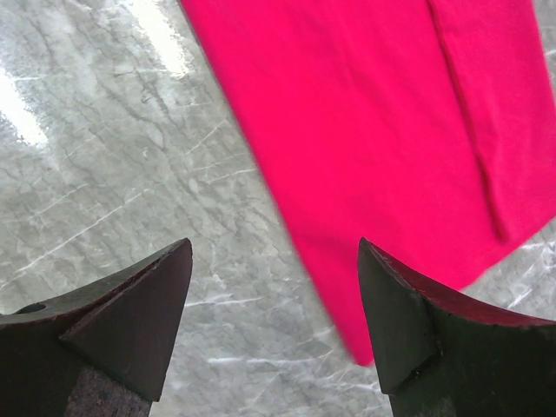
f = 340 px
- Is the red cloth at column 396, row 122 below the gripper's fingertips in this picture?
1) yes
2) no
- 2)
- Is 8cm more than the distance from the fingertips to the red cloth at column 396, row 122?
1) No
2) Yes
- 1)
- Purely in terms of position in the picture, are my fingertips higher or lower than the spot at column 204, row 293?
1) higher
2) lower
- 1)
